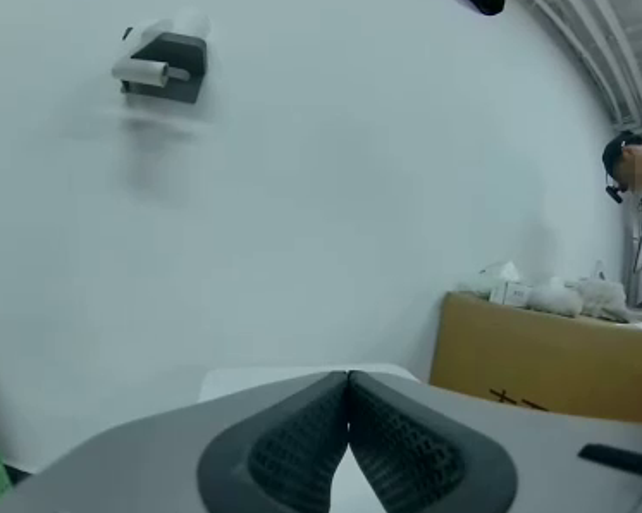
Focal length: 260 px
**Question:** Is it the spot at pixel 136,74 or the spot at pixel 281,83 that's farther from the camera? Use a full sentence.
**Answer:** Ranking the spot at pixel 136,74 and the spot at pixel 281,83 by depth, the farther comes out as the spot at pixel 281,83.

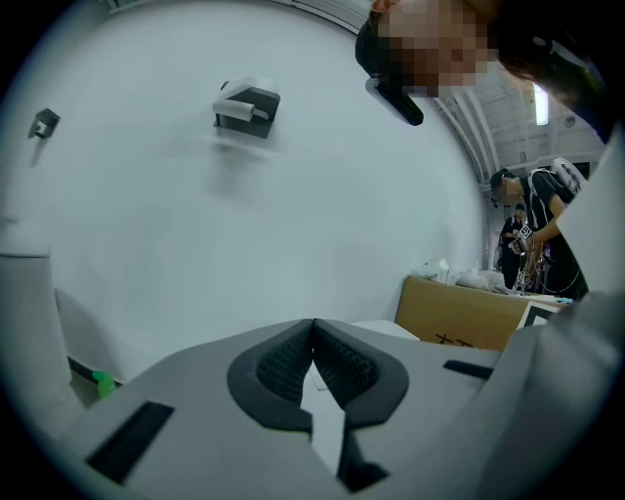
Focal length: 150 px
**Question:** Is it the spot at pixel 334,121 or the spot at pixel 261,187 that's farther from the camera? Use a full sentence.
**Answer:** Ranking the spot at pixel 334,121 and the spot at pixel 261,187 by depth, the farther comes out as the spot at pixel 334,121.

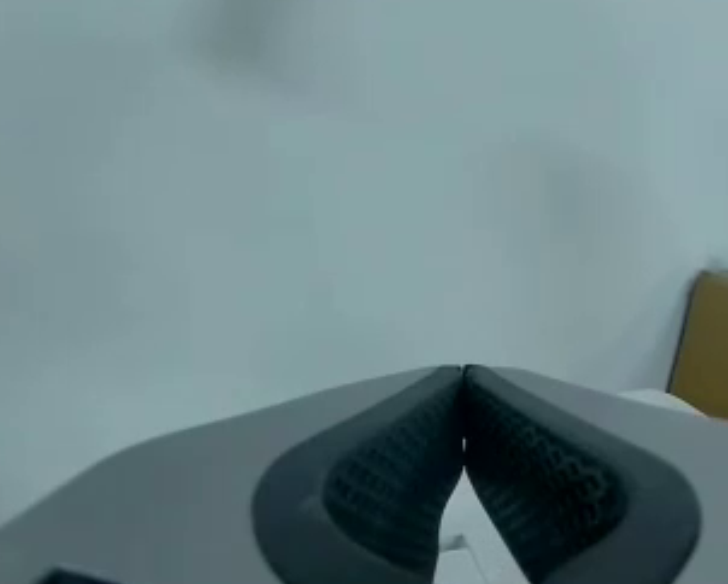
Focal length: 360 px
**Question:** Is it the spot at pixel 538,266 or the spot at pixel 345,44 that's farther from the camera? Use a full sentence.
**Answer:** Ranking the spot at pixel 538,266 and the spot at pixel 345,44 by depth, the farther comes out as the spot at pixel 538,266.

